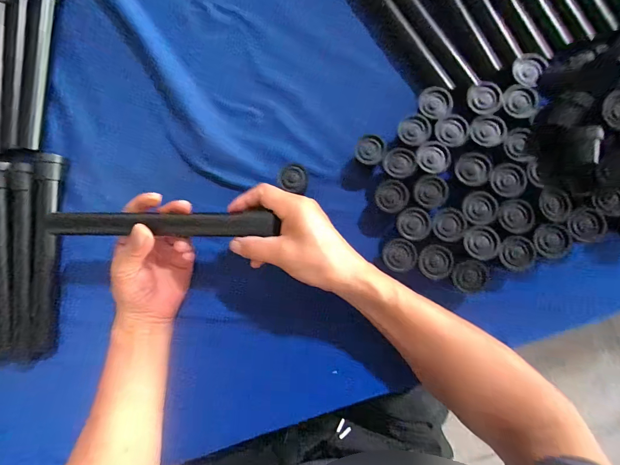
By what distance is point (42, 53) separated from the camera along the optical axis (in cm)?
42.7

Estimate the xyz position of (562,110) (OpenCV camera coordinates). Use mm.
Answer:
(247, -119, 306)

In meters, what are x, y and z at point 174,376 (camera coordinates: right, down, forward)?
(-0.162, 0.172, 0.374)

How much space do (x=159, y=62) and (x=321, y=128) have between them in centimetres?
23.0

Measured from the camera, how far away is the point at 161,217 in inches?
13.46

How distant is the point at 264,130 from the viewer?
0.407 m

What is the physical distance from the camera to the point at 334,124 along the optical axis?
15.61 inches

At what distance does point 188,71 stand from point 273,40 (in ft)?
0.389

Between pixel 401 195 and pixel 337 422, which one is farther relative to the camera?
pixel 337 422

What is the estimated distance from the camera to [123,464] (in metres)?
0.311

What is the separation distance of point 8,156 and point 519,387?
653 millimetres

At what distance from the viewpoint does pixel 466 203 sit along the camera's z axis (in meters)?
0.331

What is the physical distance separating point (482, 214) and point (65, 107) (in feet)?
1.778

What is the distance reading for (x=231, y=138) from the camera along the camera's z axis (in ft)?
1.336

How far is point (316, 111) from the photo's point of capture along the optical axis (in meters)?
0.403

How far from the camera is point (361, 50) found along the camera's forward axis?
398 mm

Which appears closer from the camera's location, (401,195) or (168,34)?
(401,195)

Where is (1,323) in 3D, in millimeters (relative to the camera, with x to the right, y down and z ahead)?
(-387, 114, 394)

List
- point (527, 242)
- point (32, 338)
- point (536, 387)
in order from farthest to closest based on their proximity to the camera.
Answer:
point (32, 338), point (527, 242), point (536, 387)

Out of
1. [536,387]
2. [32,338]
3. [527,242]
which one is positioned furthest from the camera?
[32,338]

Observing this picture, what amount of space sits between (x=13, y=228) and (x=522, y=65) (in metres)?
0.633

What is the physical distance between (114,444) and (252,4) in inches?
21.14

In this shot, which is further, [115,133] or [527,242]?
[115,133]
